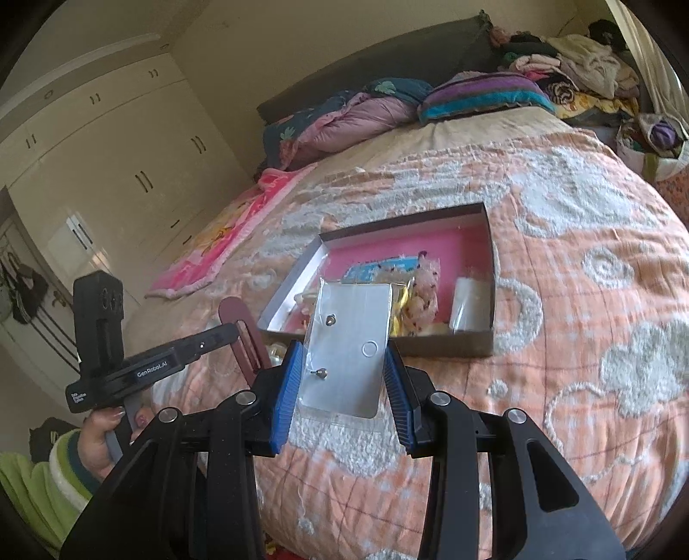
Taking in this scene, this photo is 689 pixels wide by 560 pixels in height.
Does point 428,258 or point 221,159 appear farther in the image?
point 221,159

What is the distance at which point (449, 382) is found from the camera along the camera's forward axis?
21.7 centimetres

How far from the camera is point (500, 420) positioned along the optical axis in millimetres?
68

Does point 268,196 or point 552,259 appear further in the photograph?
point 268,196

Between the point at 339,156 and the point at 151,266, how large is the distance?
1.857 metres

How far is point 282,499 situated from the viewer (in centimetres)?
19.7

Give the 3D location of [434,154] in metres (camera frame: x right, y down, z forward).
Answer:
(0.250, -0.350, 0.633)

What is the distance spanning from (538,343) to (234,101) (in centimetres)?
307.6

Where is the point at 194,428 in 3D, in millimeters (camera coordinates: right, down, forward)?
(-46, 45, 63)

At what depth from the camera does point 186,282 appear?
81.5 centimetres

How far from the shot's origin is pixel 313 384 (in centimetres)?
12.3

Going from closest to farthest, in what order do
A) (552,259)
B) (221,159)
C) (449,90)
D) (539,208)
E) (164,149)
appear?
1. (552,259)
2. (539,208)
3. (449,90)
4. (164,149)
5. (221,159)

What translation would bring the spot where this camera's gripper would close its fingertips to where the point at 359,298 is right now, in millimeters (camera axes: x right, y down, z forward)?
(7, -29, 3)

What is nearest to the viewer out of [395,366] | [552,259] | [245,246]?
[395,366]

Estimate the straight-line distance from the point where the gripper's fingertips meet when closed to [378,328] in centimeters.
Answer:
2.2

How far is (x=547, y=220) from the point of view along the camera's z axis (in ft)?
0.937

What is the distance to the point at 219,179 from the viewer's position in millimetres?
2503

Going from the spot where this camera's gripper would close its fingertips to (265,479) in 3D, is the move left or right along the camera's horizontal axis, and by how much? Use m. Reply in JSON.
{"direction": "left", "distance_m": 0.086}

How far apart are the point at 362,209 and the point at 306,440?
46.8 cm

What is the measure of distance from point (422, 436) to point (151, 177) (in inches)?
107.64

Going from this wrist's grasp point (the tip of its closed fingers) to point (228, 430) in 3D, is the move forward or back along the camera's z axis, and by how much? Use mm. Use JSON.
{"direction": "back", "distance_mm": 69}

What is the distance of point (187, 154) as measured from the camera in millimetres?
2159

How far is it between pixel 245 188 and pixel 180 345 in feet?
9.938

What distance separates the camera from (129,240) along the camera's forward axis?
169.9 cm

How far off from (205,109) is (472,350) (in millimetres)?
3369

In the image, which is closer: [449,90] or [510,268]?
[510,268]

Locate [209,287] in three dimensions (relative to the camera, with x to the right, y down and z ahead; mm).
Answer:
(-380, 13, 685)
